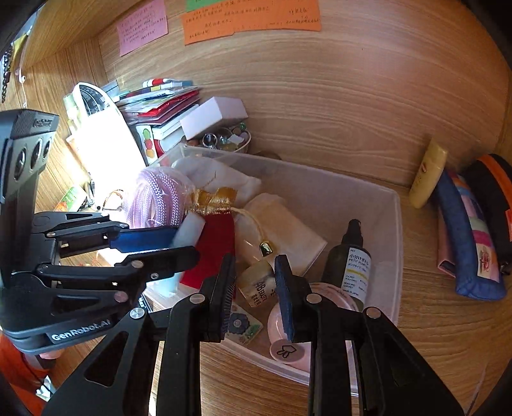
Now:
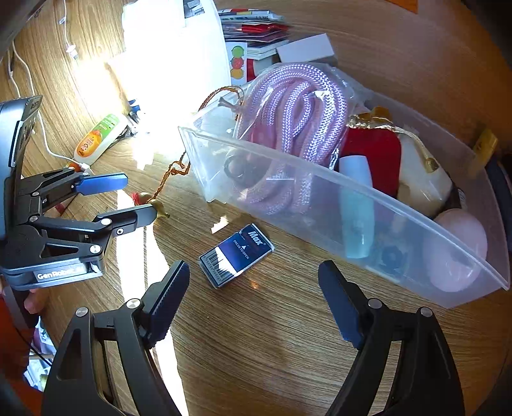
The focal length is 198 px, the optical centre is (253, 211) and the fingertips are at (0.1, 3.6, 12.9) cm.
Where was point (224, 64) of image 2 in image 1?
[135, 150]
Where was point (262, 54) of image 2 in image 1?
[164, 133]
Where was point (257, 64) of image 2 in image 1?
[162, 142]
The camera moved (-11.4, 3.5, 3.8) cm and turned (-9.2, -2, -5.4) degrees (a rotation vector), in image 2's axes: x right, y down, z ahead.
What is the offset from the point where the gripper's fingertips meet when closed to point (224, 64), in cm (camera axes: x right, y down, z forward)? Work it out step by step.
In image 1: (135, 150)
Lens distortion: too large to triangulate
Depth ~ 18.5 cm
Right of the camera ~ -3.4 cm
Down from the camera ~ -17.4 cm
From the fingertips = (right, down, depth) - fingertips = (-3.4, -17.4, 18.5) - (0.1, 3.6, 12.9) = (-3.5, -21.0, 5.6) cm
Between the fingers? no
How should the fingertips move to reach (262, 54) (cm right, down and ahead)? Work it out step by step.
In image 1: (164, 133)
Lens distortion: too large to triangulate
Depth ~ 18.4 cm
Right of the camera ~ 1.2 cm
Down from the camera ~ -19.2 cm
From the fingertips = (right, down, depth) - fingertips = (1.2, -19.2, 18.4) - (0.1, 3.6, 12.9) = (1.1, -22.8, 5.5) cm
Between the fingers? no
